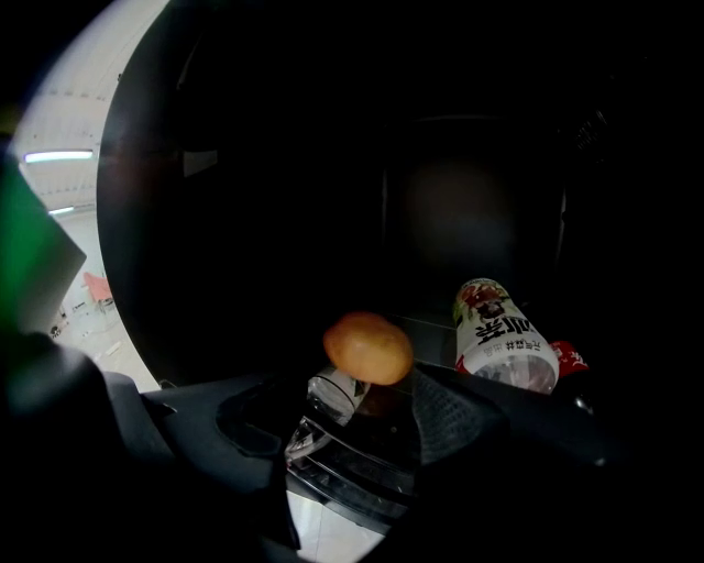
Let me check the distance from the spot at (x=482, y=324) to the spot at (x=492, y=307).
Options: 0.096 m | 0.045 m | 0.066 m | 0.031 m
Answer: 0.031 m
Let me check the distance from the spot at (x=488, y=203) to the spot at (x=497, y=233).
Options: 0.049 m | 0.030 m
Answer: 0.049 m
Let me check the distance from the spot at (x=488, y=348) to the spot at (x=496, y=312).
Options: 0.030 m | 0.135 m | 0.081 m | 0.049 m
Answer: 0.049 m
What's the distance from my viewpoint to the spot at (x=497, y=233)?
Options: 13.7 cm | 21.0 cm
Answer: 21.0 cm
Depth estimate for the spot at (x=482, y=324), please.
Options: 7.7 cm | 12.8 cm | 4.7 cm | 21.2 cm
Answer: 12.8 cm
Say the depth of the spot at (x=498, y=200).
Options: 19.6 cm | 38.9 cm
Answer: 19.6 cm
